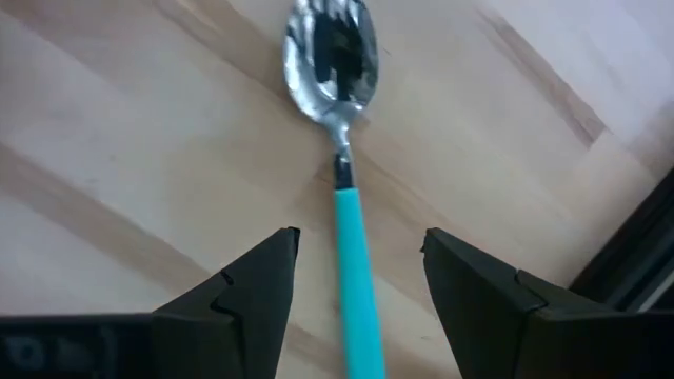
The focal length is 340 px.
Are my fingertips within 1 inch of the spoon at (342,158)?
No
